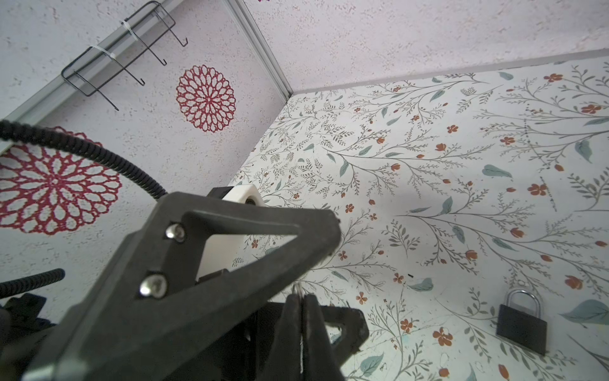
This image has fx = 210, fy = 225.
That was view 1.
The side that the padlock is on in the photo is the right.
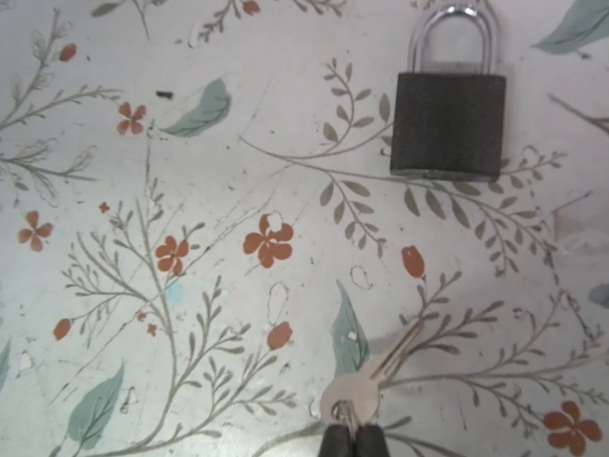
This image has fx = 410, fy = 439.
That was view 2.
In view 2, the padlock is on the right.
